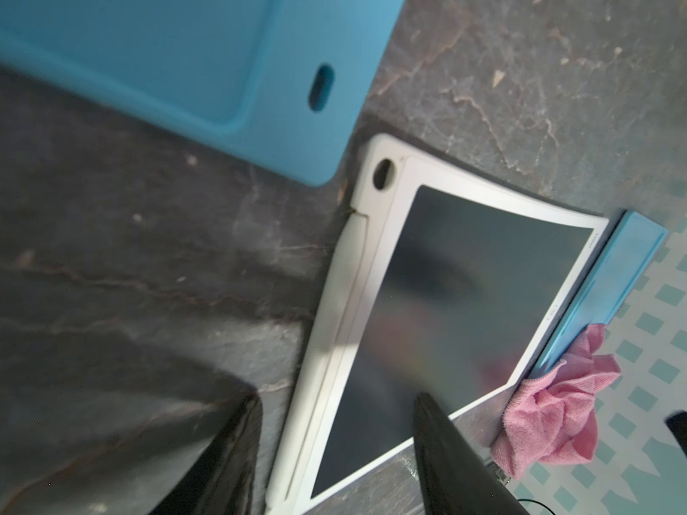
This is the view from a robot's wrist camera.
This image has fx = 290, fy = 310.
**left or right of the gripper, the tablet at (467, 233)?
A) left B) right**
B

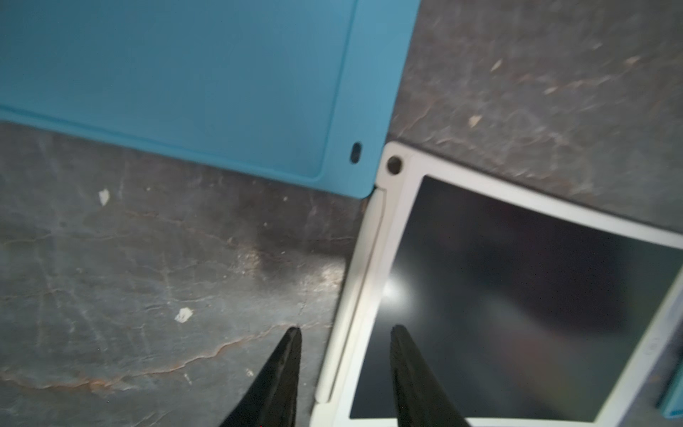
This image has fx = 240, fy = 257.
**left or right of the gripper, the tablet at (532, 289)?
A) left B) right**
B

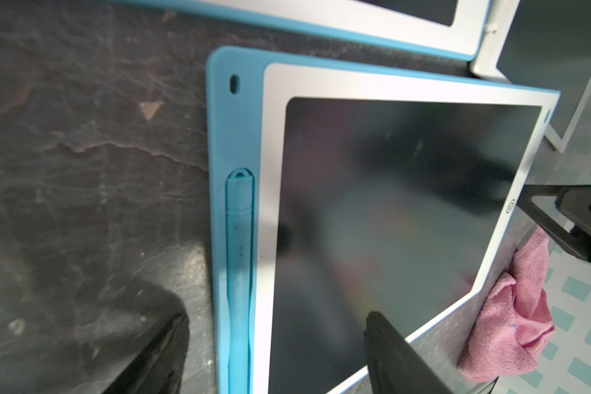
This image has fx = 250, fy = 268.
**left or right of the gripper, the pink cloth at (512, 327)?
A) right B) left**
A

